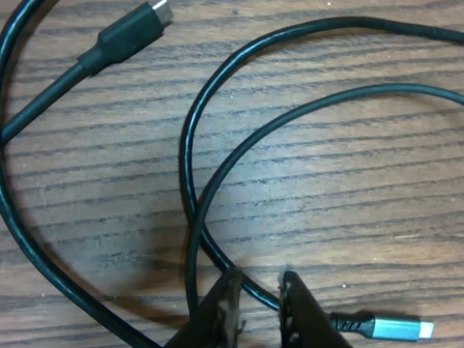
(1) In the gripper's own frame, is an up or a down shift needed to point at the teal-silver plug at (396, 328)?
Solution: Go down.
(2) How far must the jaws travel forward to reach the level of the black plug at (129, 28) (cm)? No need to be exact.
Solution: Something like 7 cm.
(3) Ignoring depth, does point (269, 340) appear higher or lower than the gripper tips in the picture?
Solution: In the picture, point (269, 340) appears lower than the gripper tips.
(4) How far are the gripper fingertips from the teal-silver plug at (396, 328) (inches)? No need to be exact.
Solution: It measures 3 in.
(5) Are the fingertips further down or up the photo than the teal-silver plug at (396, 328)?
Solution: In the photo, the fingertips appear further up.
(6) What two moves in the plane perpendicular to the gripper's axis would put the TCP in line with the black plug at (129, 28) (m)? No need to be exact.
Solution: Move 0.05 m left and 0.06 m up.
